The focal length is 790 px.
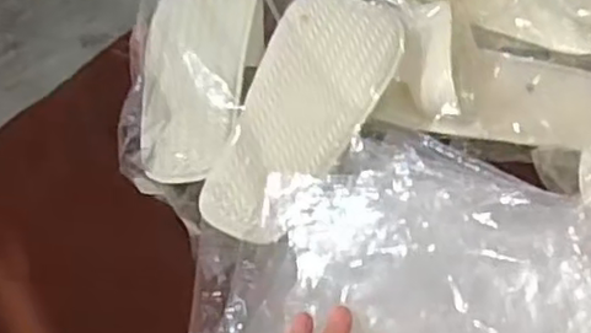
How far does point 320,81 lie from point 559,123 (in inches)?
7.93

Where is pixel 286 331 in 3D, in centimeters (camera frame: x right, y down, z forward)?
(-0.6, 10.4, 50.4)

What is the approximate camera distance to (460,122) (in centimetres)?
64.2

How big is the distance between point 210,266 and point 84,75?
0.263 metres

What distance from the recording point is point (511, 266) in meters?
0.493

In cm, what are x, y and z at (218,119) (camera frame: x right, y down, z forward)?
(-5.9, -3.6, 59.8)

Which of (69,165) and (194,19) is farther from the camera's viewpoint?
(194,19)

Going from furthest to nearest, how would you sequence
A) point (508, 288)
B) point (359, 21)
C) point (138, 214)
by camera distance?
1. point (359, 21)
2. point (138, 214)
3. point (508, 288)

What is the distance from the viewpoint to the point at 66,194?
57.2 cm

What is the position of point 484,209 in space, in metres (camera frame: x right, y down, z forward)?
(0.117, 0.027, 0.498)

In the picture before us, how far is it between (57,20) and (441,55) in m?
1.556

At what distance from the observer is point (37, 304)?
1.710 feet

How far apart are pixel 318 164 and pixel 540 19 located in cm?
25.1

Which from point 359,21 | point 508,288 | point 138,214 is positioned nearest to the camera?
point 508,288

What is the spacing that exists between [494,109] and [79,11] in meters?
1.571

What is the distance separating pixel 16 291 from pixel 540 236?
0.341m

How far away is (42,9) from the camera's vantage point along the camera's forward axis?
1.993m

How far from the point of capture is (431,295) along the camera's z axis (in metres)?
0.505

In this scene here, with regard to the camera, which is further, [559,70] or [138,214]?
[559,70]

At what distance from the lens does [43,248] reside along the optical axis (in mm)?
544

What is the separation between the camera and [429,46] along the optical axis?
0.647 meters

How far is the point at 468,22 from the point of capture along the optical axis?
0.691 m

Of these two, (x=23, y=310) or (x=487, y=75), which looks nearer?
(x=23, y=310)
